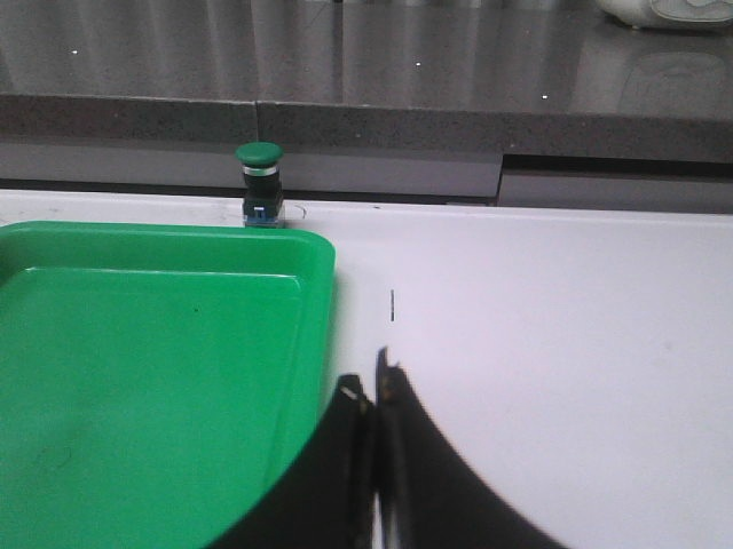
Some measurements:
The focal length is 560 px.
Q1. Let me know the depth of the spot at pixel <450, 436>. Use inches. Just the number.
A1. 12.1

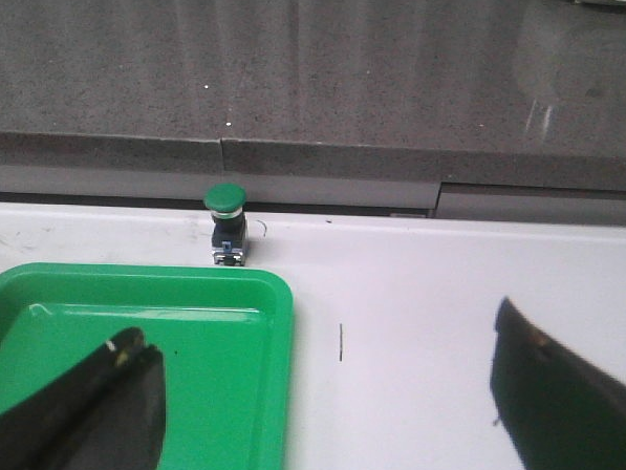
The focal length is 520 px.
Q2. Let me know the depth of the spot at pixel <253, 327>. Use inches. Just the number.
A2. 17.8

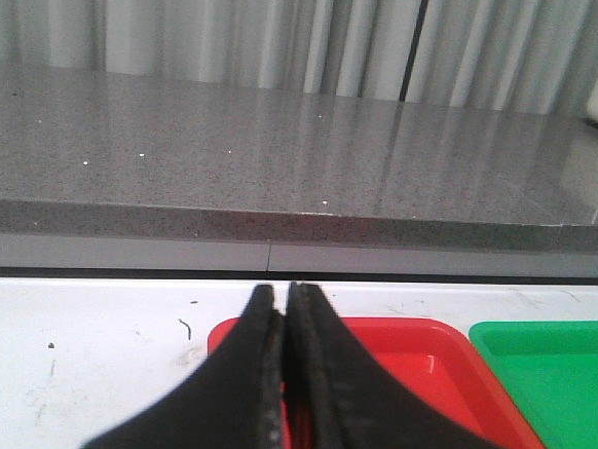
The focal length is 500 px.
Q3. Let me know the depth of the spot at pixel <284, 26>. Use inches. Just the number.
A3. 44.1

